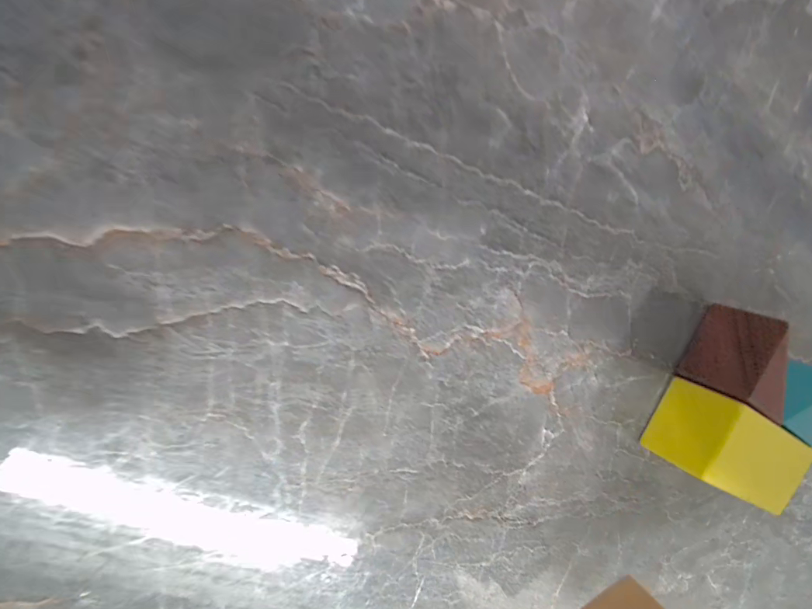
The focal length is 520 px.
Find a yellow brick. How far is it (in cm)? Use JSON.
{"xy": [712, 436], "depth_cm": 19.0}
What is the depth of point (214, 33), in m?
0.120
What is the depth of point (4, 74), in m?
0.109
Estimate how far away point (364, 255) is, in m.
0.149
